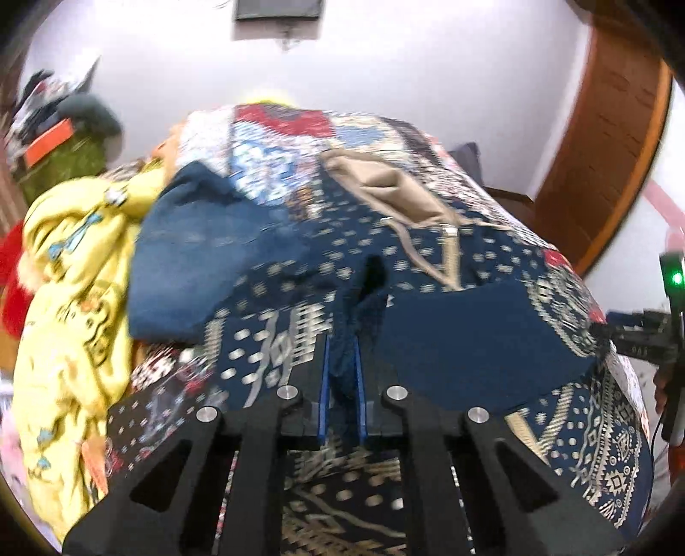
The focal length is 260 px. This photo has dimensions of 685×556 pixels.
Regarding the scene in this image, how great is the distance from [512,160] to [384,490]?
211.7 centimetres

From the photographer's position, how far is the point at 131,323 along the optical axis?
0.712 ft

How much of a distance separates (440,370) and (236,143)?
48.0cm

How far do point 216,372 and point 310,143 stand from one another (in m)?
0.496

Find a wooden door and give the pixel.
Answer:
(617,116)

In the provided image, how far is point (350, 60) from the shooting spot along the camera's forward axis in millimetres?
958

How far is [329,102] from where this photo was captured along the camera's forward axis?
3.683 feet

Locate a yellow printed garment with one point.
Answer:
[72, 273]

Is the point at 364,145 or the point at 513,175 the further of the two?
the point at 513,175

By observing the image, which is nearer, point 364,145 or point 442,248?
point 442,248

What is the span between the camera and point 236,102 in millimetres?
1012

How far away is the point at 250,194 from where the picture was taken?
42.8 centimetres

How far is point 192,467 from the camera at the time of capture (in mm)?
42

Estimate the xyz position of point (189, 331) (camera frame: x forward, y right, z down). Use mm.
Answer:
(231, -156, 57)

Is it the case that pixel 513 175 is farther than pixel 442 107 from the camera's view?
Yes

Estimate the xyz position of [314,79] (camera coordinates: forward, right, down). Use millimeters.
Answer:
(1015, -142, -959)

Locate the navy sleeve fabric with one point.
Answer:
(367, 300)

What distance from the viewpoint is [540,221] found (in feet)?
5.456

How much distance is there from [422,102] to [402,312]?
142.8 centimetres

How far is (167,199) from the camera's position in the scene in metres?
0.308
